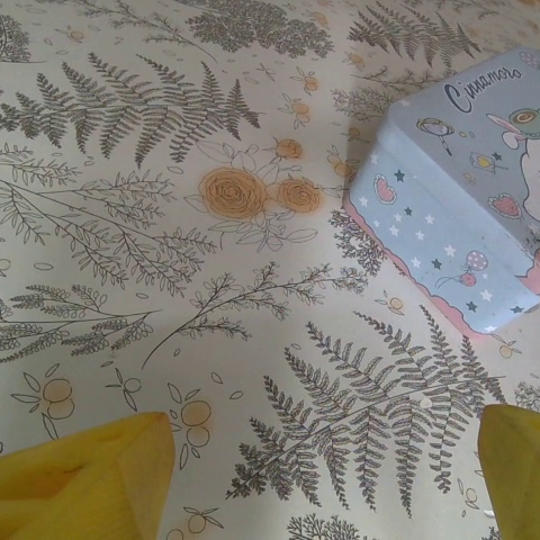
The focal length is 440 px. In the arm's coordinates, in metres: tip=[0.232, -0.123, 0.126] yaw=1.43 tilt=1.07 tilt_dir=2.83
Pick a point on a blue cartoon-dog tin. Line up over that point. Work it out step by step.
Blue cartoon-dog tin: at (505, 214)
Spot straight below the gripper: (244, 495)
Offset right in the picture: about 0.103 m
Offset up in the picture: about 0.115 m
Picture right, in the arm's axes = (cos(yaw), sin(yaw)) = (cos(1.43), sin(1.43)) = (0.140, 0.990)
Picture up, in the arm's axes = (-sin(yaw), cos(yaw)) = (-0.990, 0.140)
Move = offset right * picture right + offset up * picture up = 0.103 * (0.140, 0.990) + 0.115 * (-0.990, 0.140) = (-0.099, 0.118) m
Goal = tip + move = (0.232, -0.123) + (-0.099, 0.118) = (0.133, -0.005) m
Length of the move = sqrt((-0.099)^2 + 0.118^2) = 0.154 m
Already lined up (within 0.02 m)? 0.154 >= 0.02, so no
